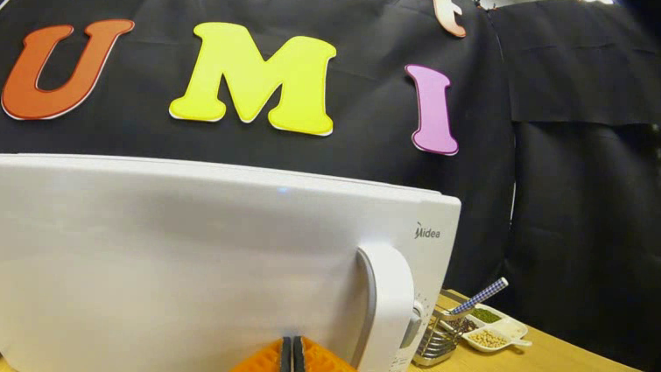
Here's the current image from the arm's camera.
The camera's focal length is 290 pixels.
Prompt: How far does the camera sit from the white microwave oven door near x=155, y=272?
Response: 10.6 cm.

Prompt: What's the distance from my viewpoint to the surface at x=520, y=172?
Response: 83.2 cm.

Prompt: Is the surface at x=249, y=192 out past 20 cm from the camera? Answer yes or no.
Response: No.

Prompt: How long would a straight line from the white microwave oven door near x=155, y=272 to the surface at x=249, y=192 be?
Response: 6.4 cm.

